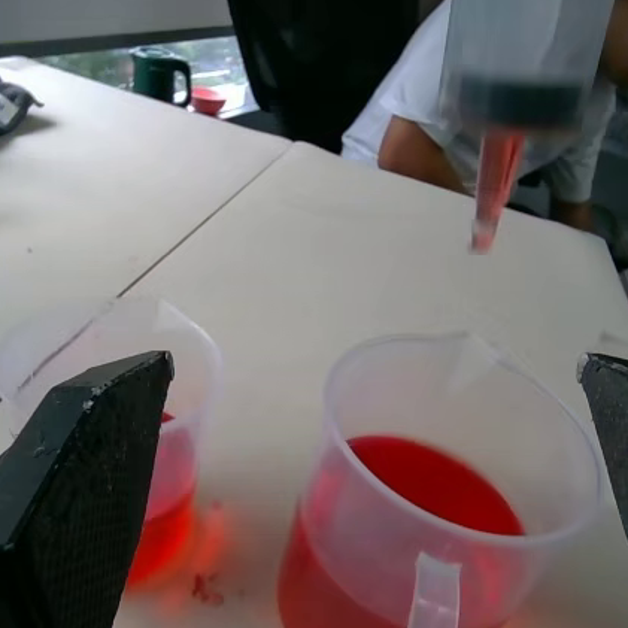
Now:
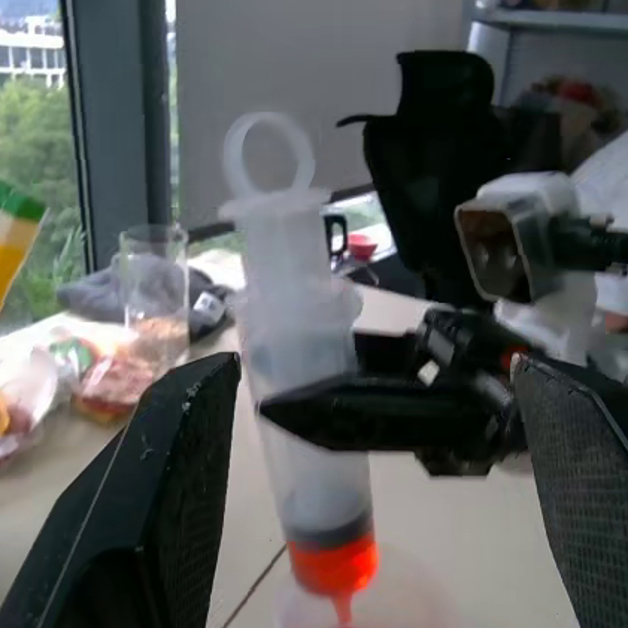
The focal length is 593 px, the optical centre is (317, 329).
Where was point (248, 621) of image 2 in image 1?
[6, 412]
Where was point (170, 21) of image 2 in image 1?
out of view
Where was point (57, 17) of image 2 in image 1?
out of view
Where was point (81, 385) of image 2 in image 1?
out of view
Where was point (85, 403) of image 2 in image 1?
out of view
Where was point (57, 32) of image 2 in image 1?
out of view
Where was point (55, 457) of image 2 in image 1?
out of view
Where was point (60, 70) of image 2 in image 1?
out of view
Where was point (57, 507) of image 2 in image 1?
on the gripper
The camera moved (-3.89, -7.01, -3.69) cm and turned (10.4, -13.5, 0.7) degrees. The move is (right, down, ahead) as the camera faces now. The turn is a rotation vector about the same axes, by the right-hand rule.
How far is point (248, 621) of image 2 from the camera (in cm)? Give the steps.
Same point in image 1: (6, 412)
Lens distortion: small
Without the rotation = (6, 412) rotated by (-10.4, 13.5, -0.7) degrees = (160, 516)
Parallax in y = 516 - 621 = -105 px
Pixels from centre = 516 - 329 = 187 px
Depth = (focal length × move down - pixels from centre × move ahead) / parallax = (593 × (-7.01) - 187 × (-3.69)) / (-105) = (-4156.93 - (-690.03)) / (-105) = -3466.9 / (-105) = 33.0 cm
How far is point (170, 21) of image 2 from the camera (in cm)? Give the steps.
Same point in image 1: out of view, so can't triangulate
Estimated depth ≈ 93.8 cm
